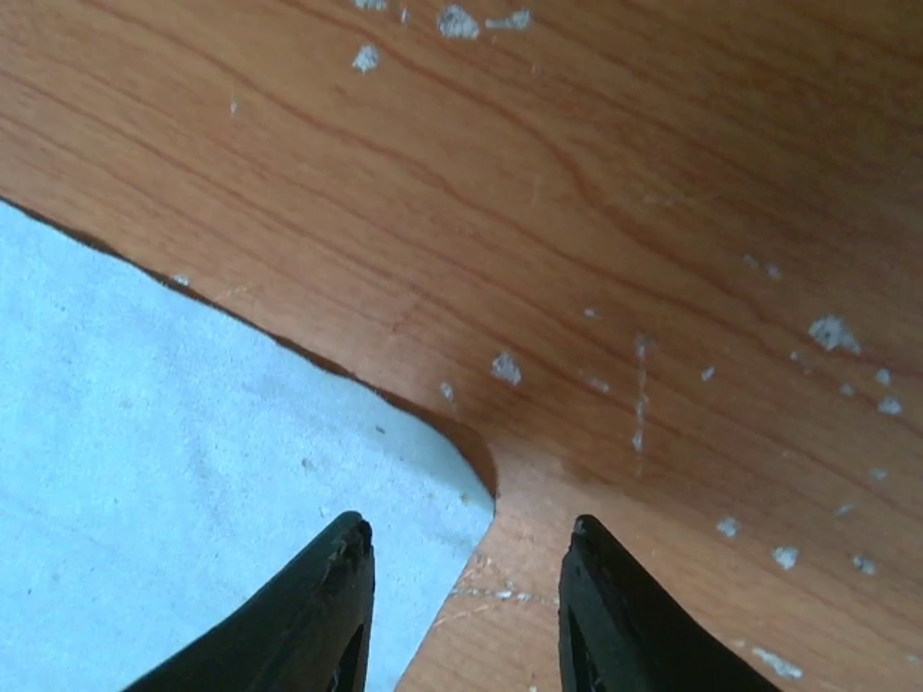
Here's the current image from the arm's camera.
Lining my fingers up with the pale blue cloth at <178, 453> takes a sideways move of 6cm left.
